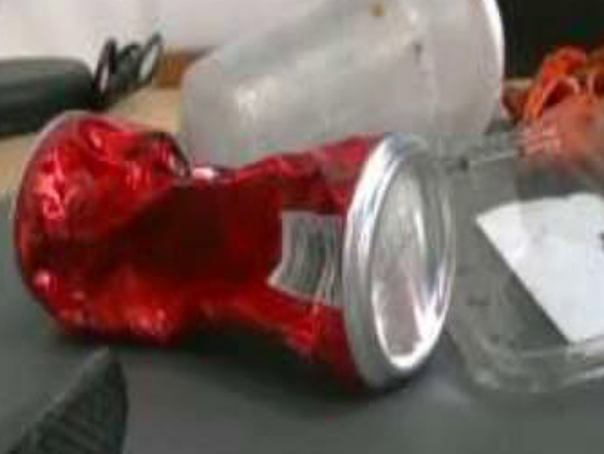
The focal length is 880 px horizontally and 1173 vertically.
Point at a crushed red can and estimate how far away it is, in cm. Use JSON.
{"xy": [319, 246], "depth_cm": 24.2}
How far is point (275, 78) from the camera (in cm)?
36.7
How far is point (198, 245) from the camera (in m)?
0.262
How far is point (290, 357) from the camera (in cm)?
26.8
